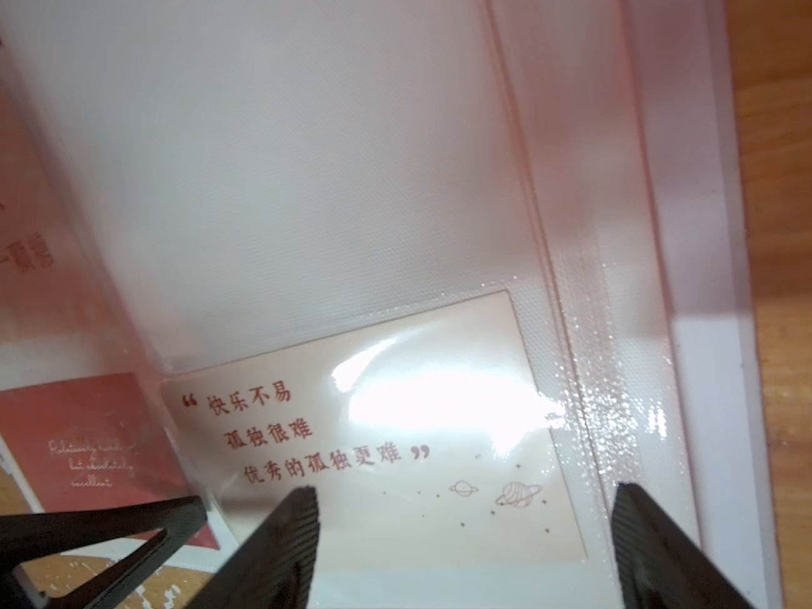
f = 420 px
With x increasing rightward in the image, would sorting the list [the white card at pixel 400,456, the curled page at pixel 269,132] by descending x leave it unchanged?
Yes
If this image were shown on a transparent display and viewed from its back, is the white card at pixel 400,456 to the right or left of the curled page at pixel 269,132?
Left
